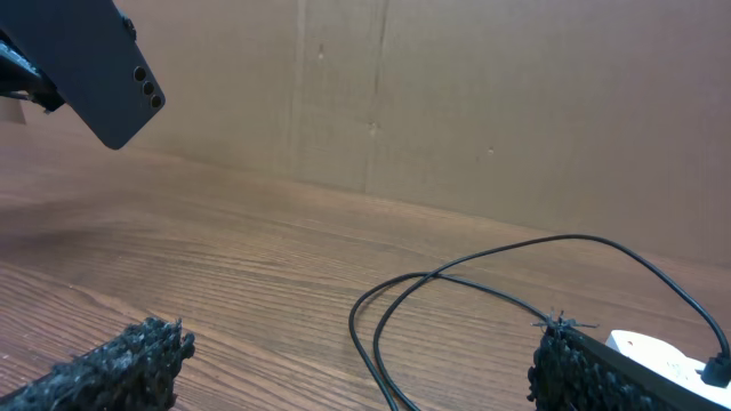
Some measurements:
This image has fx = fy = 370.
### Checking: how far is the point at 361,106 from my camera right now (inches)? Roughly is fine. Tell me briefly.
It's about 24 inches away.

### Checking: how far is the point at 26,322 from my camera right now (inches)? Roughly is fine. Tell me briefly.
It's about 13 inches away.

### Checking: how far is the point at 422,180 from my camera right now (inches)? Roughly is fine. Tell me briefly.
It's about 25 inches away.

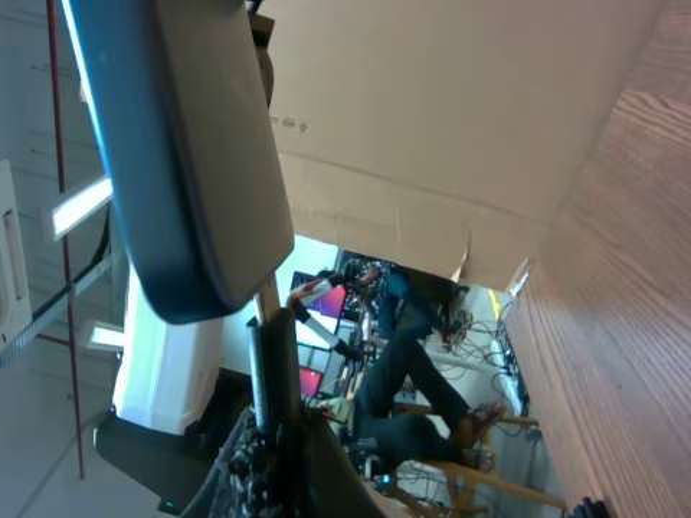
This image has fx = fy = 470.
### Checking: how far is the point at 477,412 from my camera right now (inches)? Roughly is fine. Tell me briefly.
It's about 93 inches away.

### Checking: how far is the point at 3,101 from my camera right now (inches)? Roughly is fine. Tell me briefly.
It's about 107 inches away.

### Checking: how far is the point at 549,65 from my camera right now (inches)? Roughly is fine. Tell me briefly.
It's about 28 inches away.

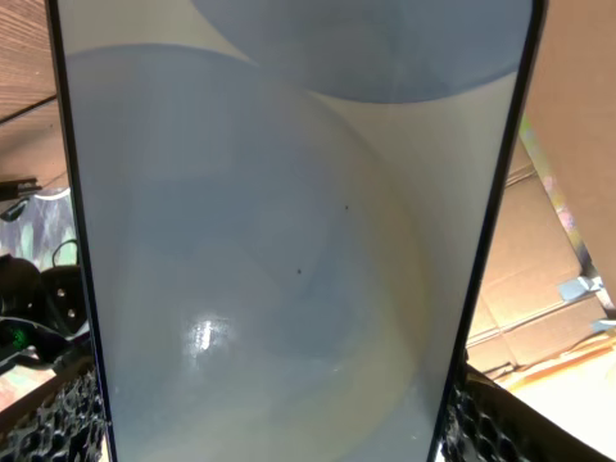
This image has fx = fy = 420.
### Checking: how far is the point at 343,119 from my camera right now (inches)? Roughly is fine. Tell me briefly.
It's about 3 inches away.

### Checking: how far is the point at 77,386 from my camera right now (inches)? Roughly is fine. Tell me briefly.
It's about 3 inches away.

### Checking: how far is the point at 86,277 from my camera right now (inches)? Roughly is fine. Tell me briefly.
It's about 3 inches away.

